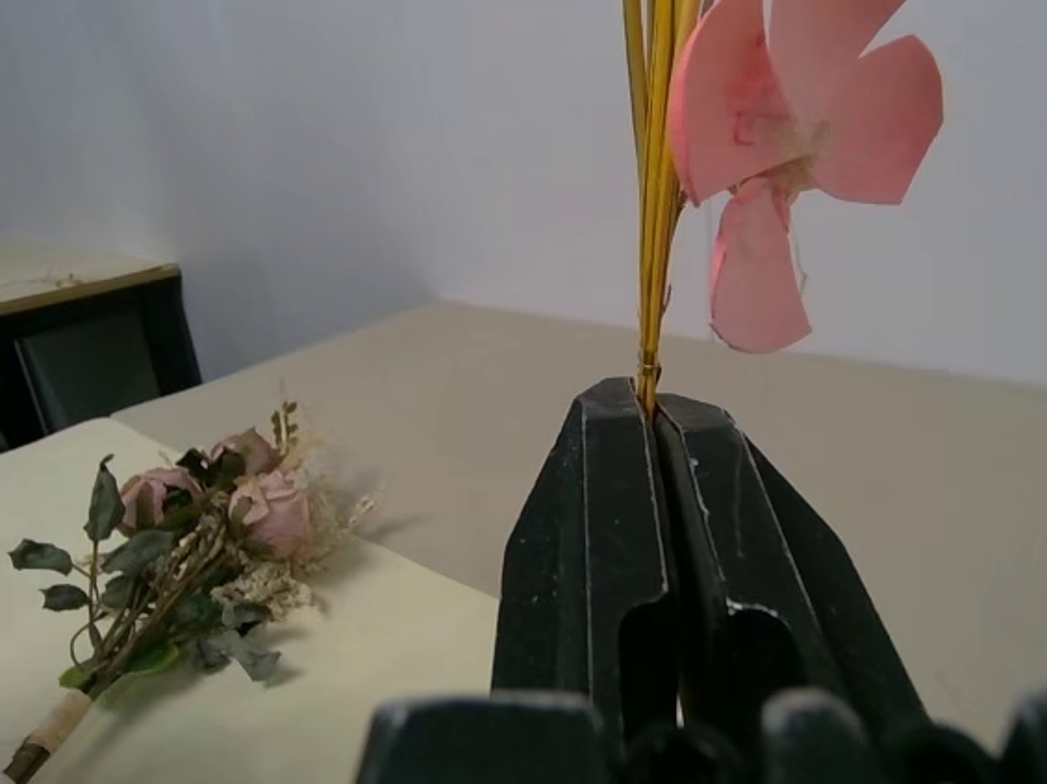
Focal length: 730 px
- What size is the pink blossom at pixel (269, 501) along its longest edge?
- 0.046 m
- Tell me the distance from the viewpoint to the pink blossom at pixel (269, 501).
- 0.383 m
